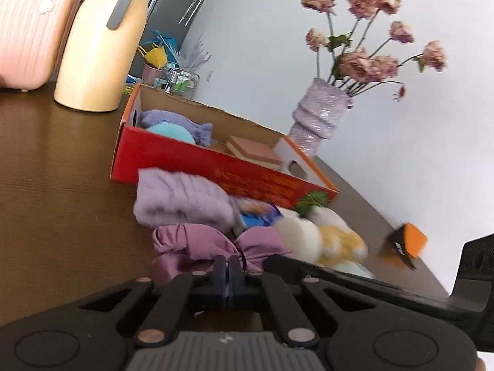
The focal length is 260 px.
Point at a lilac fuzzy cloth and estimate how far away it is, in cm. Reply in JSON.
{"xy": [180, 198], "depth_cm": 24.3}
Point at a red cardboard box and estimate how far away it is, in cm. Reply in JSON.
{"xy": [174, 153], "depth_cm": 27.3}
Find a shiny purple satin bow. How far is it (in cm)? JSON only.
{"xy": [194, 246], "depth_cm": 15.8}
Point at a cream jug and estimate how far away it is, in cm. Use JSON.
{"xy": [102, 50], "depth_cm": 34.0}
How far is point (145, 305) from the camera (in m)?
0.077
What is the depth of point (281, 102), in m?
1.180
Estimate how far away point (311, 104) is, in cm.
66.2
